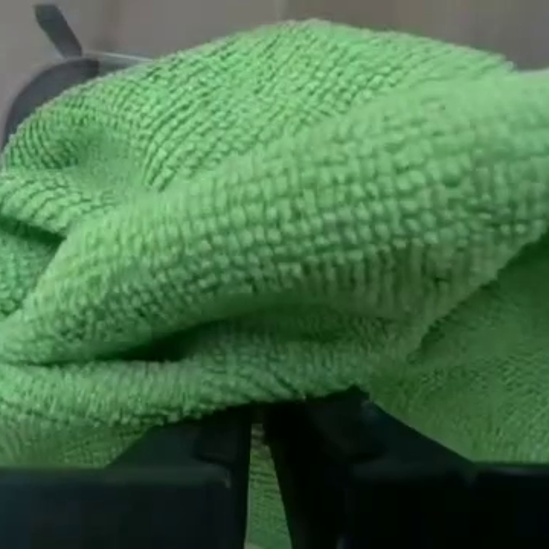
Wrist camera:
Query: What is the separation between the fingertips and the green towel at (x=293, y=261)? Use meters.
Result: about 0.047 meters
